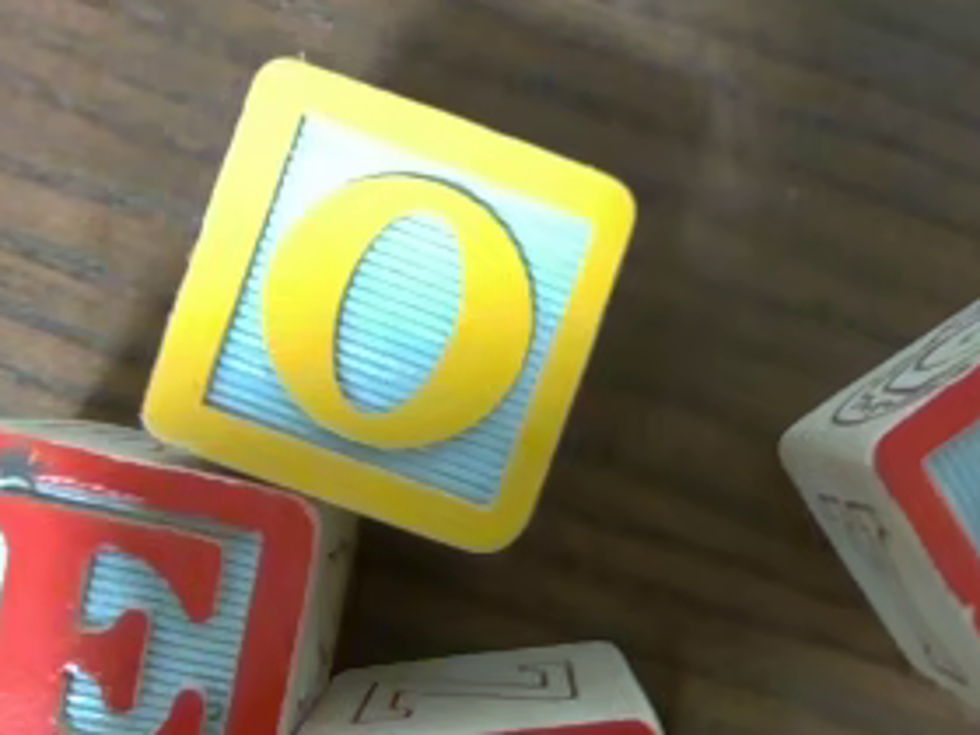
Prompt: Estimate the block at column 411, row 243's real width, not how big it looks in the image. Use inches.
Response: 1.2 inches.

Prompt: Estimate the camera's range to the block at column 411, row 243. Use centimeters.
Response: 8.3 centimeters.

